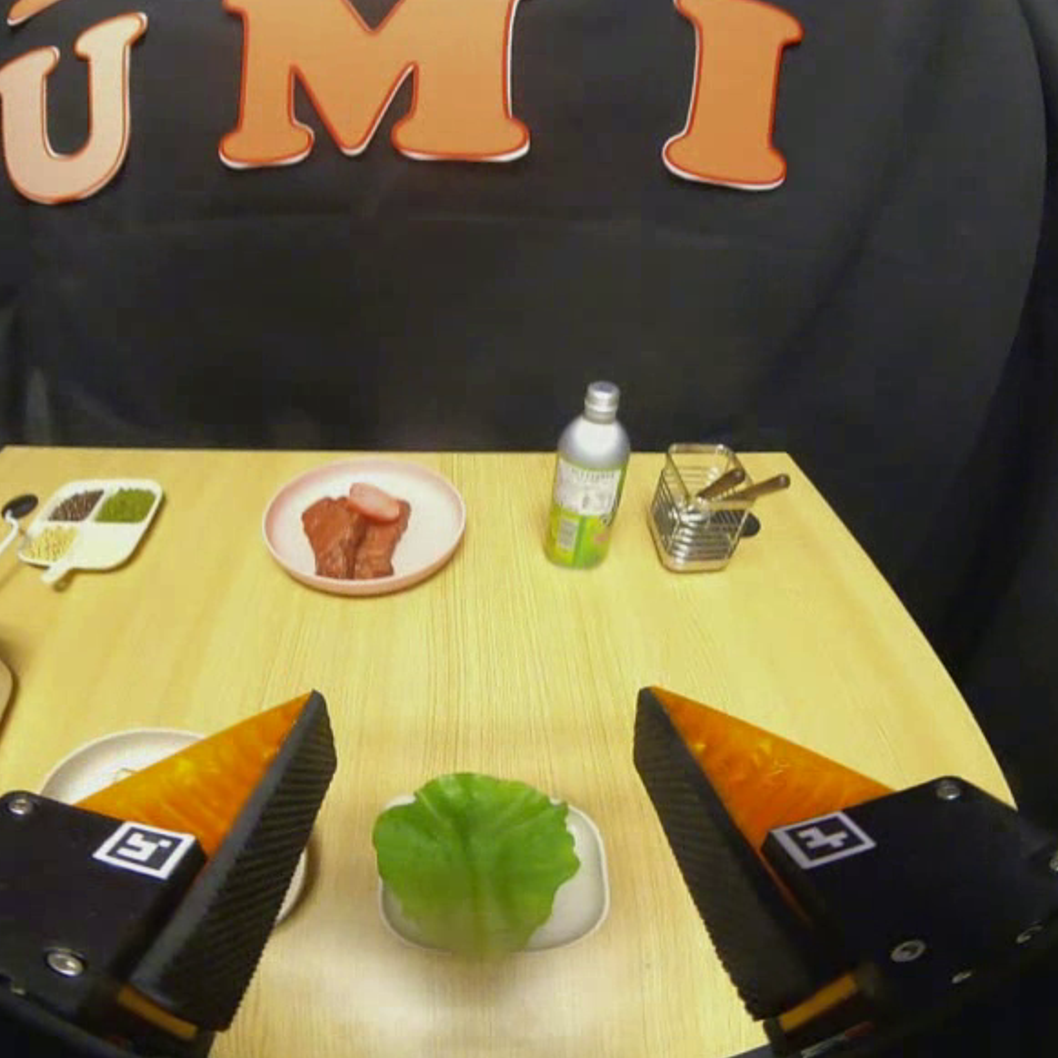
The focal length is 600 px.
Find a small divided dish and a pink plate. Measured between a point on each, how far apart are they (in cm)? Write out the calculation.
Small divided dish: pixel (93, 521), depth ≈ 58.6 cm
Pink plate: pixel (436, 523), depth ≈ 63.7 cm
Gap across the image ≈ 40.2 cm
Depth gap = 63.7 - 58.6 = 5.1 cm
Distance = sqrt(gap across the image^2 + depth gap^2) = sqrt(40.2^2 + 5.1^2) = 40.5 cm
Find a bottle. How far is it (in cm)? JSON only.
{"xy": [589, 479], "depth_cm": 51.9}
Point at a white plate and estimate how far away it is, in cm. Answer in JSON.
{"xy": [111, 763], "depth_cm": 32.0}
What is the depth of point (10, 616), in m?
0.454
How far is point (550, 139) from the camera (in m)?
0.608
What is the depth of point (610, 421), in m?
0.502
